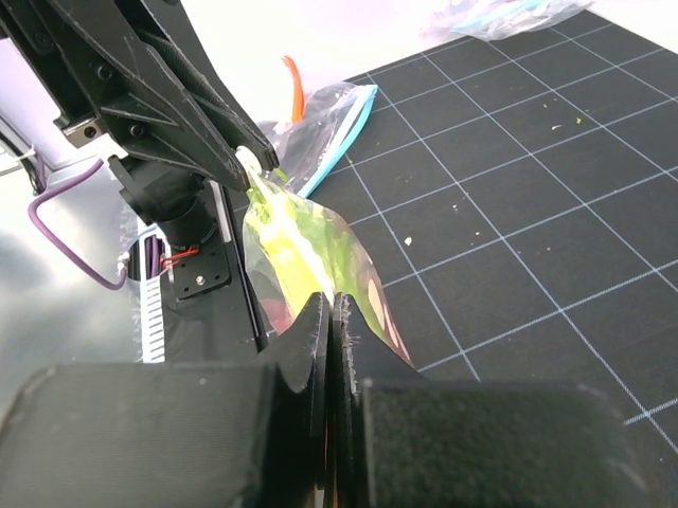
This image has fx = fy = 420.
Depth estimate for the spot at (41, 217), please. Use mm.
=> 651 mm
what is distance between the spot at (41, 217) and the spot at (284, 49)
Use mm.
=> 484 mm
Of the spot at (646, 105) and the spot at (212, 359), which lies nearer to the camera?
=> the spot at (212, 359)
